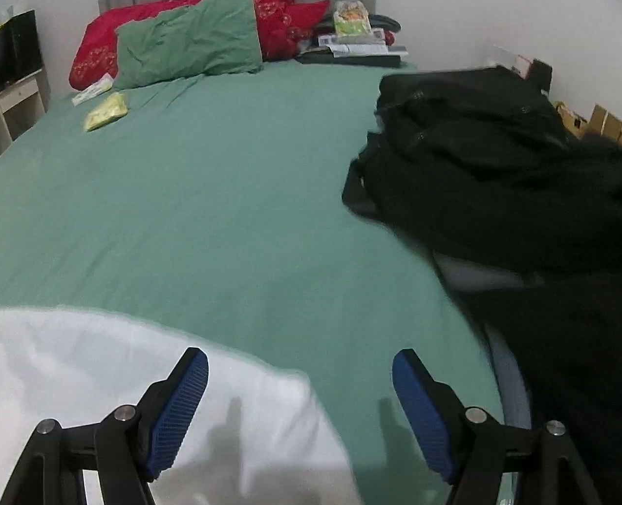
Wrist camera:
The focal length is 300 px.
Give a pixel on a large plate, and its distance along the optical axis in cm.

not in view

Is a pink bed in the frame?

no

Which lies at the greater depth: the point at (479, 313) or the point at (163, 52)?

the point at (163, 52)

